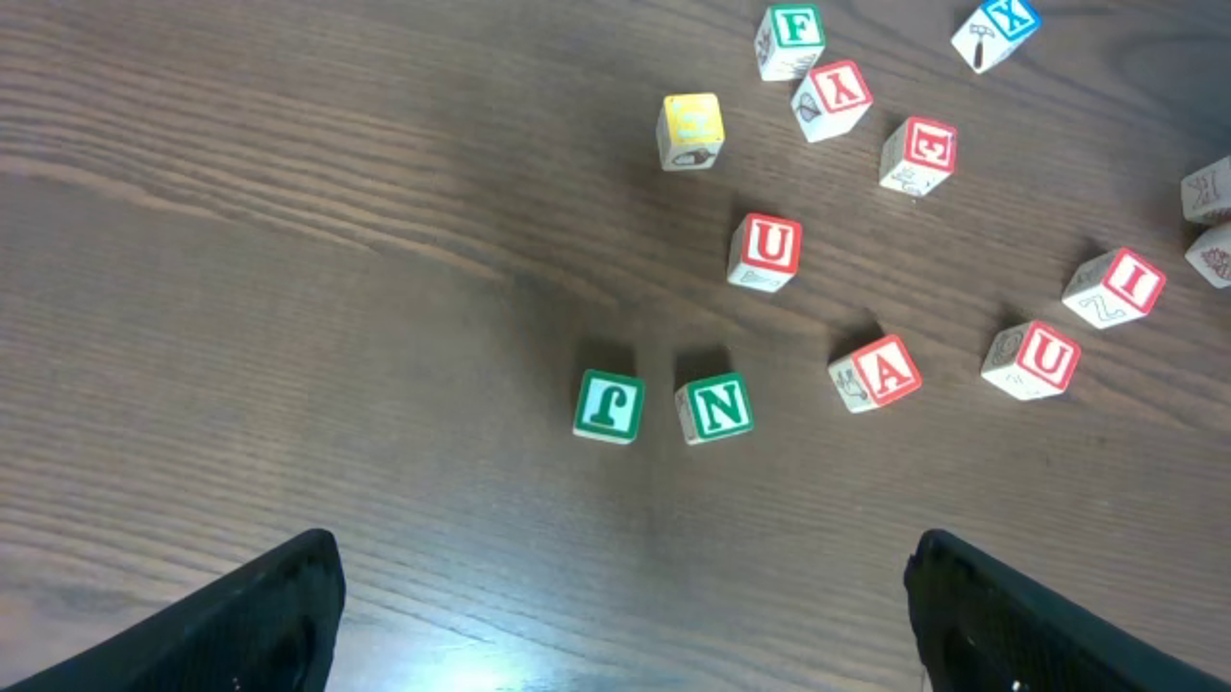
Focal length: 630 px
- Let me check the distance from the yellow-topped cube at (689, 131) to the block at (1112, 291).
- ~10 inches
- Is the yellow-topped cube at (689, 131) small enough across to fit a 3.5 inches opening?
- yes
